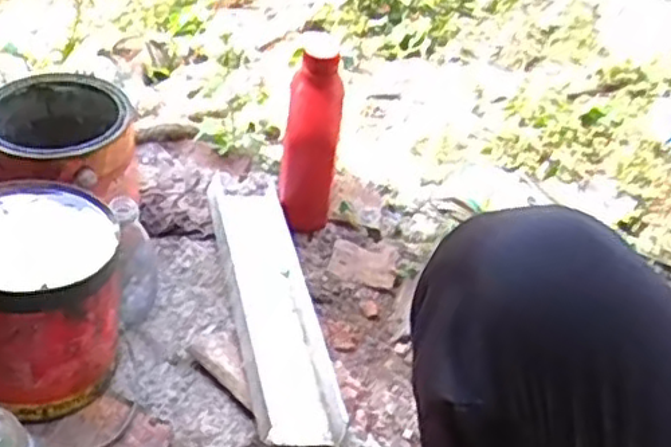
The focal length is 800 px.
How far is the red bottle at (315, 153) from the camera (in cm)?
91.2
